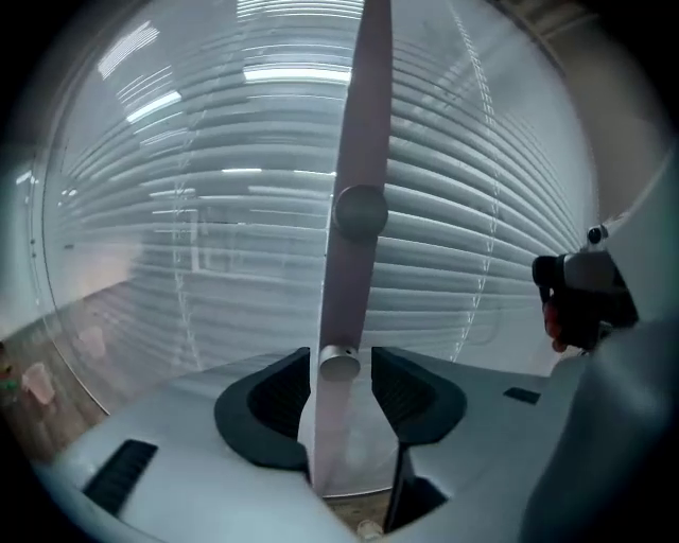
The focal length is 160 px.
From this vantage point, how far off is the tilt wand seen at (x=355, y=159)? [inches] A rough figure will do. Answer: roughly 3 in
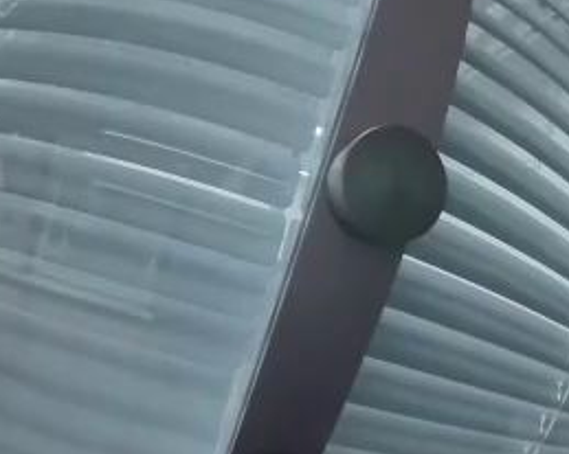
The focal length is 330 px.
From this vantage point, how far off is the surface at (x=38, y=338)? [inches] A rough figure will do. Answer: roughly 4 in
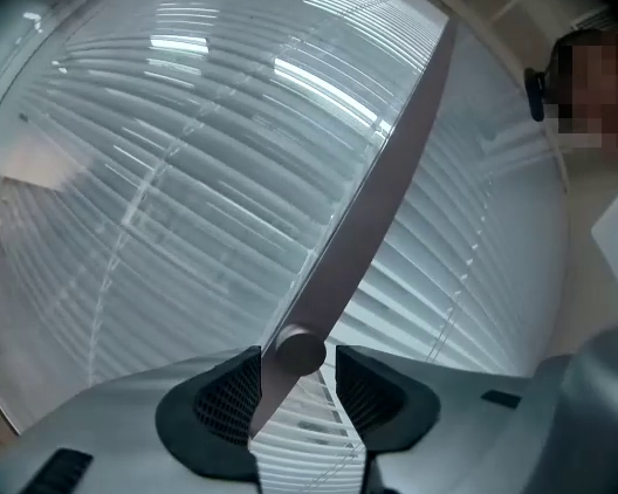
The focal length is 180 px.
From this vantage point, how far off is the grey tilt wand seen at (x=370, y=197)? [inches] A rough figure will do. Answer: roughly 4 in
